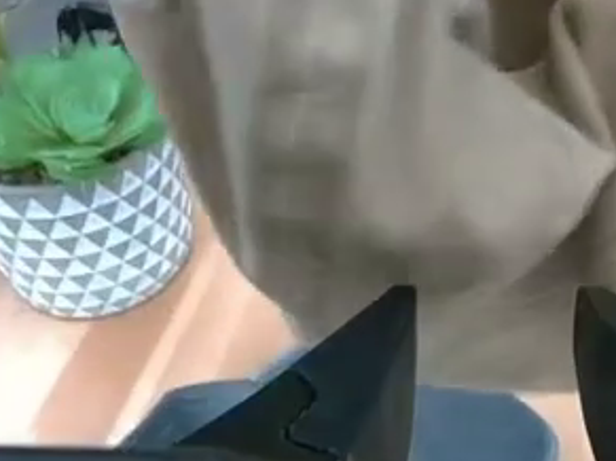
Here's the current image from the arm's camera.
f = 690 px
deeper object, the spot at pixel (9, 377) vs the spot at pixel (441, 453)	the spot at pixel (9, 377)
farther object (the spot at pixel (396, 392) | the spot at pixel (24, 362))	the spot at pixel (24, 362)
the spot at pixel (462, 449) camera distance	40 cm
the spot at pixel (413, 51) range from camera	11 cm
